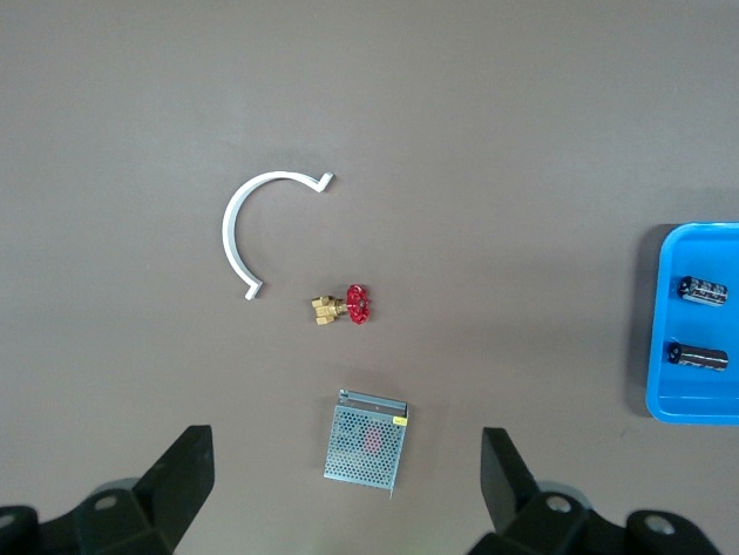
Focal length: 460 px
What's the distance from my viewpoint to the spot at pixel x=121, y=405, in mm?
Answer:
Close to 674 mm.
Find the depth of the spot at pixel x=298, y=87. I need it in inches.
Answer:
Maybe 23.2 in.
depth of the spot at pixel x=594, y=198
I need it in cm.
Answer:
Maybe 58.3 cm.
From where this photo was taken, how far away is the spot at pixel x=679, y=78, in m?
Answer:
About 0.554 m.
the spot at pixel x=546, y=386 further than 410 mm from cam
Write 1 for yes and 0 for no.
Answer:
1
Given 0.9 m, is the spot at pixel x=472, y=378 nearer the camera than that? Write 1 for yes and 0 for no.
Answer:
1
